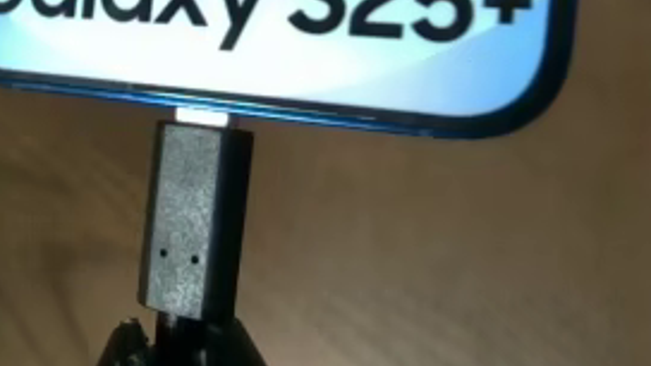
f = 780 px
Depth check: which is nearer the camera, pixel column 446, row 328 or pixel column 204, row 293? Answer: It looks like pixel column 204, row 293 is nearer.
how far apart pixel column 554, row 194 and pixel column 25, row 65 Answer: The distance is about 25.7 cm.
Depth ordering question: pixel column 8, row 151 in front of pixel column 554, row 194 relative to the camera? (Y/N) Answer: N
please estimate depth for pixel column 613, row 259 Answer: About 30.2 cm.
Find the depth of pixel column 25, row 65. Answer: Roughly 8.1 cm.
